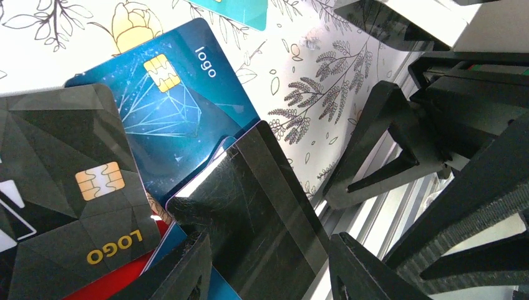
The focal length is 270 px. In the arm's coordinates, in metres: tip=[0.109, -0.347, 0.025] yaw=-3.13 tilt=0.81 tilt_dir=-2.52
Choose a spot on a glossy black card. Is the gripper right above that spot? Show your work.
Glossy black card: pixel (256, 200)
Going straight down, the gripper lands at: (238, 233)
Gap right in the picture ~ 0.009 m
Gap up in the picture ~ 0.012 m
Picture right, in the arm's axes = (cos(yaw), sin(yaw)) = (cos(-3.13), sin(-3.13)) = (-1.000, -0.012)
Picture up, in the arm's axes = (-sin(yaw), cos(yaw)) = (0.012, -1.000)
Move = gap right * picture right + gap up * picture up = 0.009 * (-1.000, -0.012) + 0.012 * (0.012, -1.000) = (-0.009, -0.012) m
Goal = tip + move = (0.109, -0.347) + (-0.009, -0.012) = (0.100, -0.359) m
Length of the move = sqrt((-0.009)**2 + (-0.012)**2) = 0.015 m
Lined up (within 0.02 m)? 0.015 < 0.02, so yes
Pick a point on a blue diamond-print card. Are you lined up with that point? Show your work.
Blue diamond-print card: pixel (169, 106)
Going straight down, the gripper lands at: (238, 233)
Gap right in the picture ~ -0.027 m
Gap up in the picture ~ 0.049 m
Picture right, in the arm's axes = (cos(yaw), sin(yaw)) = (cos(-3.13), sin(-3.13)) = (-1.000, -0.012)
Picture up, in the arm's axes = (-sin(yaw), cos(yaw)) = (0.012, -1.000)
Move = gap right * picture right + gap up * picture up = -0.027 * (-1.000, -0.012) + 0.049 * (0.012, -1.000) = (0.028, -0.049) m
Goal = tip + move = (0.109, -0.347) + (0.028, -0.049) = (0.137, -0.396) m
Length of the move = sqrt(0.028**2 + (-0.049)**2) = 0.056 m
Lined up (within 0.02 m)? 0.056 >= 0.02, so no
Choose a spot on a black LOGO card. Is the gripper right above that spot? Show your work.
Black LOGO card: pixel (68, 187)
Going straight down, the gripper lands at: (238, 233)
Gap right in the picture ~ -0.057 m
Gap up in the picture ~ 0.025 m
Picture right, in the arm's axes = (cos(yaw), sin(yaw)) = (cos(-3.13), sin(-3.13)) = (-1.000, -0.012)
Picture up, in the arm's axes = (-sin(yaw), cos(yaw)) = (0.012, -1.000)
Move = gap right * picture right + gap up * picture up = -0.057 * (-1.000, -0.012) + 0.025 * (0.012, -1.000) = (0.057, -0.024) m
Goal = tip + move = (0.109, -0.347) + (0.057, -0.024) = (0.166, -0.371) m
Length of the move = sqrt(0.057**2 + (-0.024)**2) = 0.062 m
Lined up (within 0.02 m)? 0.062 >= 0.02, so no
